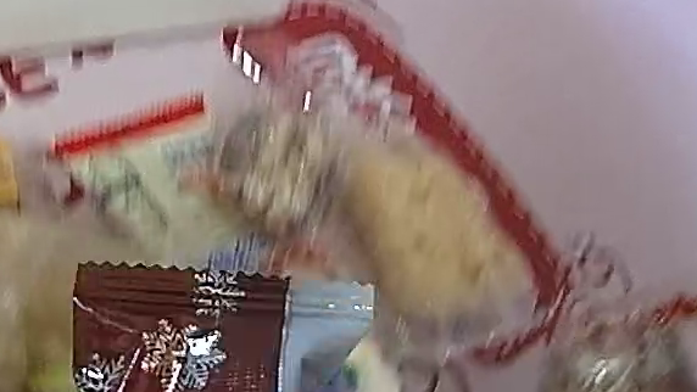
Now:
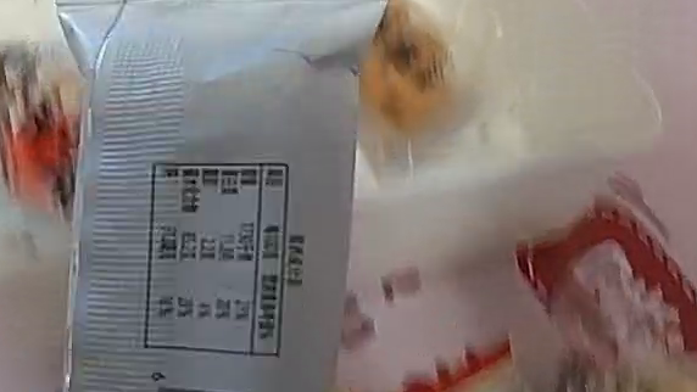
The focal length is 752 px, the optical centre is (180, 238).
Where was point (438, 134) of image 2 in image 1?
out of view
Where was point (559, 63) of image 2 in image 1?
out of view
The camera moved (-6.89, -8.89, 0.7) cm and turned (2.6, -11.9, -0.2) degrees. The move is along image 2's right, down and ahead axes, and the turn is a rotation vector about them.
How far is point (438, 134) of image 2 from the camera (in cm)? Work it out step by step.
In image 1: out of view, so can't triangulate
Estimated depth ≈ 33.6 cm
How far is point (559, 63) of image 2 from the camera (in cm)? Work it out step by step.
In image 1: out of view, so can't triangulate
Estimated depth ≈ 33.3 cm
